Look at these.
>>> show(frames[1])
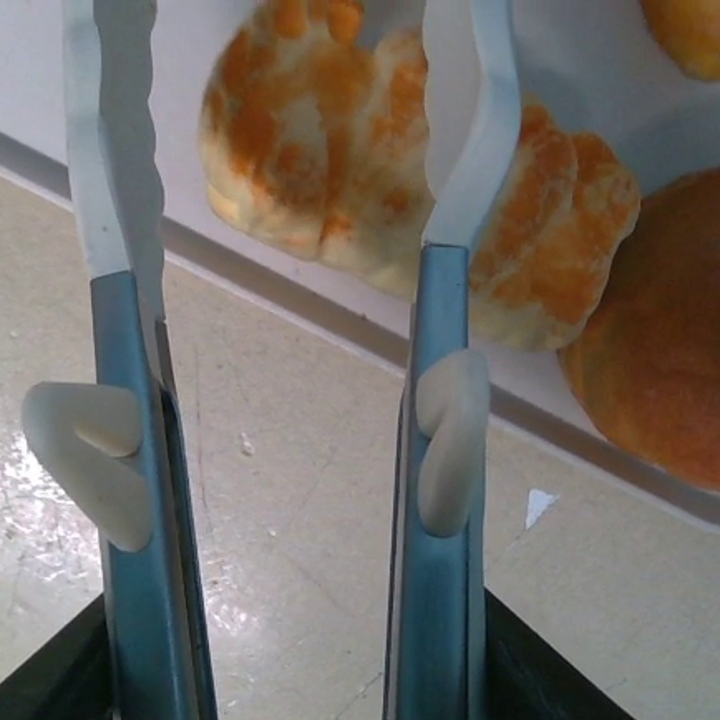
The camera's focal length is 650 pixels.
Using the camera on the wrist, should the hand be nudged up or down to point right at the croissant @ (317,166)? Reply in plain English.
Head up to aim at the croissant @ (317,166).
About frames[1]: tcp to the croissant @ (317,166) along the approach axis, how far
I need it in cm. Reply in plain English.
The croissant @ (317,166): 8.7 centimeters.
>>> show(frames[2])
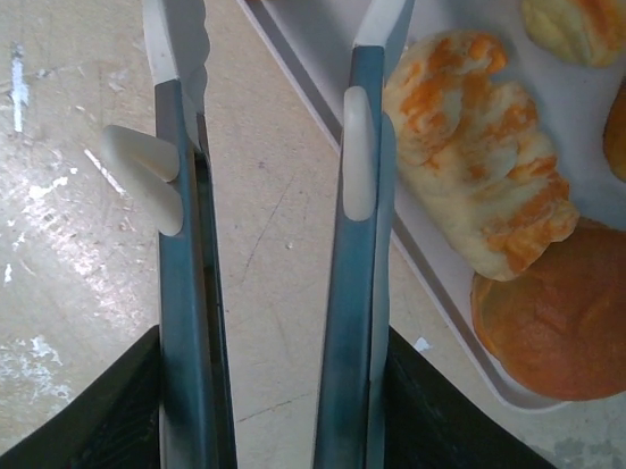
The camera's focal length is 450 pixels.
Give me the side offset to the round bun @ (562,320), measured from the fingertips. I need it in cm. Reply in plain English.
Estimate: 13.2 centimeters to the right.
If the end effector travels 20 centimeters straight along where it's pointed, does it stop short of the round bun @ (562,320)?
nope
